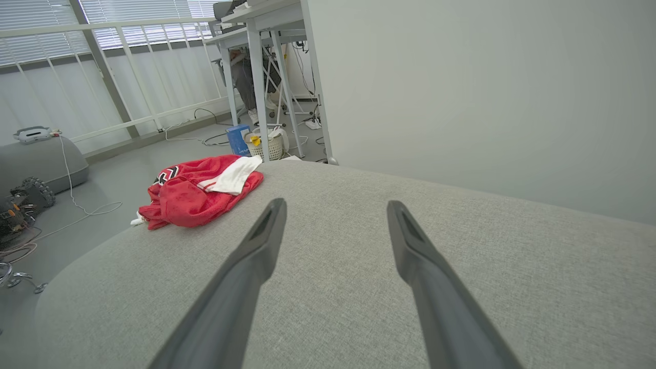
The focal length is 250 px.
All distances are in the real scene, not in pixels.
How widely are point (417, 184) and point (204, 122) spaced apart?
8.930 ft

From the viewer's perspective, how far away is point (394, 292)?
0.704 feet

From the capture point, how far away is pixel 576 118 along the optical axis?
381 mm

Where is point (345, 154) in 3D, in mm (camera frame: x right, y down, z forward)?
(55, -88, 764)

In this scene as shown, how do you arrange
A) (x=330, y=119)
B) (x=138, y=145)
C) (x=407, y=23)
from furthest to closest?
(x=138, y=145), (x=330, y=119), (x=407, y=23)

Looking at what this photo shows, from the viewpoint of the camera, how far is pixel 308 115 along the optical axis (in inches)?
92.40

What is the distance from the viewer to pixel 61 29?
68.69 inches

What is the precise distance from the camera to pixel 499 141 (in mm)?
470

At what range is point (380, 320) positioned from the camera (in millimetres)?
195

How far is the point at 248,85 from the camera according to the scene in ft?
7.140

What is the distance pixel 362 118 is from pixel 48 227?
5.394ft

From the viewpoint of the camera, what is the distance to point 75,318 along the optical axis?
9.91 inches

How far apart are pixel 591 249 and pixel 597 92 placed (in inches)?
10.98

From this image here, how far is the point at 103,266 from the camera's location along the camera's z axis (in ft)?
1.056

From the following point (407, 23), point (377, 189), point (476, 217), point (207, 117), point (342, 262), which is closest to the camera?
point (342, 262)

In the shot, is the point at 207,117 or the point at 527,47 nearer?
the point at 527,47

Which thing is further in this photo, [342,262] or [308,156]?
[308,156]

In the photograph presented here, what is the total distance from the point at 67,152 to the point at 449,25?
2187 millimetres

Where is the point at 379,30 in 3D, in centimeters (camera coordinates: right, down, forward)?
(11.1, -32.3, 52.9)

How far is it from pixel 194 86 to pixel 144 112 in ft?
1.761

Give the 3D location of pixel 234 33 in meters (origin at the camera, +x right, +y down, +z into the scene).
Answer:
(-0.447, -0.729, 1.214)

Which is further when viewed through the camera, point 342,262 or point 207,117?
point 207,117

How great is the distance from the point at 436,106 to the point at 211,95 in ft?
8.954
